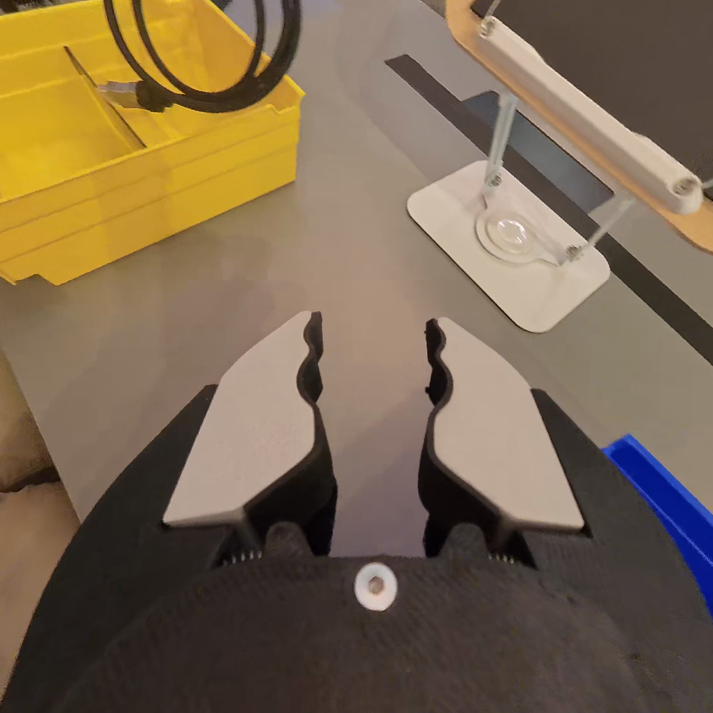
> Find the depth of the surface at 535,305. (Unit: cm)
37.8 cm
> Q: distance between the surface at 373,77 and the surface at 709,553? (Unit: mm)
654 mm
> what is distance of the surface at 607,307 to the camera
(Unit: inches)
15.3 in
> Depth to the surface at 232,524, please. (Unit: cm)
6.3 cm
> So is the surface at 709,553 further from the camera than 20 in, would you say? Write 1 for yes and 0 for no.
0
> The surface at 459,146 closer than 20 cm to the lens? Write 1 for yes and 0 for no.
0
